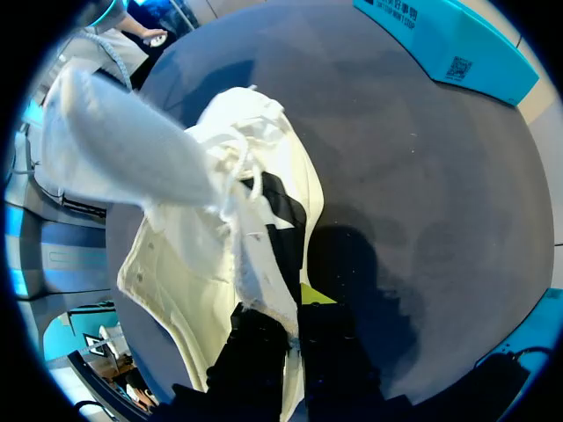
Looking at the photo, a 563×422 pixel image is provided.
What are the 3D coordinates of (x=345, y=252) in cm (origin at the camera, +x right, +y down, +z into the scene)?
(4.4, 3.2, 15.5)

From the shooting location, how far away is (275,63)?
7.99 inches

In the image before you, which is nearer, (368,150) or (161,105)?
(368,150)

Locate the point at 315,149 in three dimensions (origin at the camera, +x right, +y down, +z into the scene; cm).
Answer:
(2.1, -6.6, 17.2)

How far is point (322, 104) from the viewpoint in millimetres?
178

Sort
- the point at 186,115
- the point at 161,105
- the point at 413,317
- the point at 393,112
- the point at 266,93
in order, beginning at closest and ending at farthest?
the point at 413,317 < the point at 393,112 < the point at 266,93 < the point at 186,115 < the point at 161,105

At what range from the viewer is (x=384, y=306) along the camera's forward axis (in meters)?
0.141

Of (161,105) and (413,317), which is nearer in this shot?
(413,317)

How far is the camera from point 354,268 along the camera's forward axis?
5.97 inches

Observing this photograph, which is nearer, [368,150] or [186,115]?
[368,150]

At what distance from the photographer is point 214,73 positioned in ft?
0.751

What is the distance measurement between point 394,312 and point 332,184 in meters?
0.136

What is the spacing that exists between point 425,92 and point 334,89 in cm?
12.7

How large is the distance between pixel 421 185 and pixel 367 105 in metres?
0.105

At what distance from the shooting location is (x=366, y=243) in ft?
0.499

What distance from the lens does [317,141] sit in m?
0.173

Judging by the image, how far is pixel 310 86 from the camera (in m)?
0.185

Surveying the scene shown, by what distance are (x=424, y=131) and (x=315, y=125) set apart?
12.4 centimetres

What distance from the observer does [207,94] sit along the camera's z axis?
22.0 centimetres

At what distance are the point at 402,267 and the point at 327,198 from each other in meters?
0.095

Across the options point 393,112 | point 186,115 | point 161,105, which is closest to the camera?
point 393,112

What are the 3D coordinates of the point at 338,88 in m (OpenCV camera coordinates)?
(0.052, -0.152, 0.177)

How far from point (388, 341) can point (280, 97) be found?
29.3 cm
